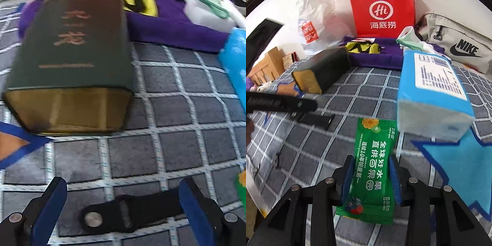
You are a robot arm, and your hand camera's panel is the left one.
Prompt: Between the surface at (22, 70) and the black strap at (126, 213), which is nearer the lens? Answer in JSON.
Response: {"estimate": "surface at (22, 70)"}

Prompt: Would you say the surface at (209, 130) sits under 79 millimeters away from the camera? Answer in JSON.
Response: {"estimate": false}

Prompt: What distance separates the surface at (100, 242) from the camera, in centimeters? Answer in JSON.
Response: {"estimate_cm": 10.8}

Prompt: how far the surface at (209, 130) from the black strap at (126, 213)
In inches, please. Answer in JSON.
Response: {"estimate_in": 4.2}

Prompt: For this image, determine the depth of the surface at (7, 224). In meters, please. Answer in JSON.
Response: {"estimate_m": 0.061}

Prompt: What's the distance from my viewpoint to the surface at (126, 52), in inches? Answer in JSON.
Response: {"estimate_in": 4.4}

